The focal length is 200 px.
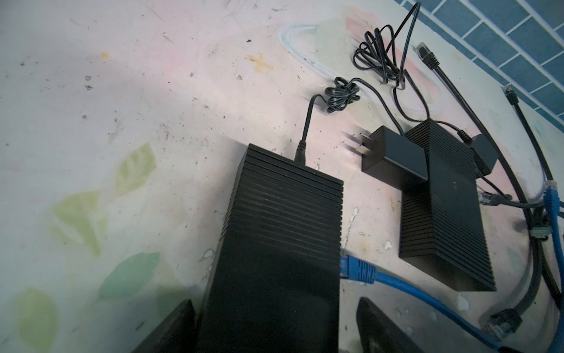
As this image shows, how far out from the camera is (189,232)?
11.1 cm

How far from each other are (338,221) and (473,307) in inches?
6.76

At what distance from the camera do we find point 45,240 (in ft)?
0.29

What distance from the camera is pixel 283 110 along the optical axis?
0.17 m

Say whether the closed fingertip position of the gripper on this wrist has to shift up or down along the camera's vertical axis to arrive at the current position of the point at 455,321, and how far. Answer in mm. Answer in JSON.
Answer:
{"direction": "down", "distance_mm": 42}

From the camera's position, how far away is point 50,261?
0.09 m

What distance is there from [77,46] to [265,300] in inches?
7.10

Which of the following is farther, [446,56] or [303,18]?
[446,56]

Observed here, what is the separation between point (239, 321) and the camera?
0.08 meters

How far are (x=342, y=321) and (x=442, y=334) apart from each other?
9.5cm

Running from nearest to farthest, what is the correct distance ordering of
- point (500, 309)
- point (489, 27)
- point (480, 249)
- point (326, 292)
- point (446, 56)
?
point (326, 292) < point (480, 249) < point (500, 309) < point (446, 56) < point (489, 27)

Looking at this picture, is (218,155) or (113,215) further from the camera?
(218,155)

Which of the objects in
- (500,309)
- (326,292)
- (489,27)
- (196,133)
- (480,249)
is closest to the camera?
(326,292)

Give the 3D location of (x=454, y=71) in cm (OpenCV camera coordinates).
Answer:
(33.4, -21.1, 36.6)

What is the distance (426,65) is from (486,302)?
329mm

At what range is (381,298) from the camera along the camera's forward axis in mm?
143

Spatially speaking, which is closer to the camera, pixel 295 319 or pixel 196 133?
pixel 295 319

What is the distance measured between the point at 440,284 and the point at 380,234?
0.228ft

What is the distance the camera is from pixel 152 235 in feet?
0.34

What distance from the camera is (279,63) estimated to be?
0.617 feet

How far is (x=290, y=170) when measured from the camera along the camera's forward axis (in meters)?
0.12

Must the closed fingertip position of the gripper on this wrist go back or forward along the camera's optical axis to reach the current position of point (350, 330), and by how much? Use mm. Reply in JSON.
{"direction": "forward", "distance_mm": 32}

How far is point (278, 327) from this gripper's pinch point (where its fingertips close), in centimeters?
0.9

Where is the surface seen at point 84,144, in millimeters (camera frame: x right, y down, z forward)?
(-103, -25, 107)

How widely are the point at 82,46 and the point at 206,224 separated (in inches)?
5.19

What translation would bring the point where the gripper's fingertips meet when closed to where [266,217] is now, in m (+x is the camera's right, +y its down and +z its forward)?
(-0.003, -0.039, 0.008)

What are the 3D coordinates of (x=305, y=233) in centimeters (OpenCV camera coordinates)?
(1.7, 2.1, 10.8)
